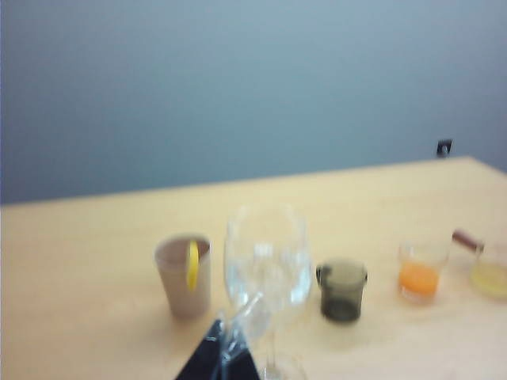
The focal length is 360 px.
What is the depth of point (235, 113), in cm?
165.4
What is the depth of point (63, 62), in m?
1.40
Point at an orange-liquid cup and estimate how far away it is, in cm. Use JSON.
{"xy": [420, 271], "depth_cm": 47.5}
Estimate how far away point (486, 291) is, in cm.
49.4
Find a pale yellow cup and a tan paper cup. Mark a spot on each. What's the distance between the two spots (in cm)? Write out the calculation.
Pale yellow cup: at (491, 273), depth ≈ 50.1 cm
Tan paper cup: at (184, 273), depth ≈ 41.8 cm
Gap across the image ≈ 40.9 cm
Depth gap = 50.1 - 41.8 = 8.3 cm
Distance = √(gap across the image² + depth gap²) = √(40.9² + 8.3²) = 41.7 cm
